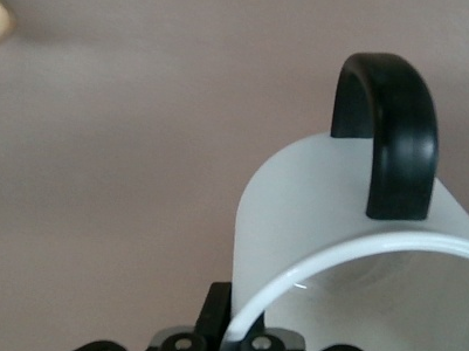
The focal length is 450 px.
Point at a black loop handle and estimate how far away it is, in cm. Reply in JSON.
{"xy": [383, 98], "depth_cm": 11.2}
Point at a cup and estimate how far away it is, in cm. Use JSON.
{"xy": [404, 280], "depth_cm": 19.4}
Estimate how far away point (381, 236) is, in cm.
10.8
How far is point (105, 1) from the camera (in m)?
0.407
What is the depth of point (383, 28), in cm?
41.8
